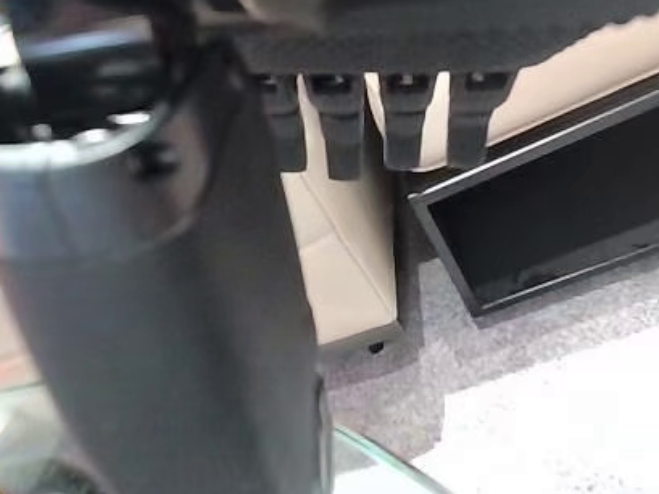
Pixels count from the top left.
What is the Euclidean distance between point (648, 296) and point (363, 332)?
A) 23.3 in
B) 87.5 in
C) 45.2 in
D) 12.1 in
D
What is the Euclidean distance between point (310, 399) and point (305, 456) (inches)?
0.3 in
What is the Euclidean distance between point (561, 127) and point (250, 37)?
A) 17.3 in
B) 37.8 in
A
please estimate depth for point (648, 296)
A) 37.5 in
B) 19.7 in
B
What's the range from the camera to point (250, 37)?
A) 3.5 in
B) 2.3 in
B
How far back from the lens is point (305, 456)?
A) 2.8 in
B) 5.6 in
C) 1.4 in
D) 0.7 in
A
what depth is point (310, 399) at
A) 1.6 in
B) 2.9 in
B
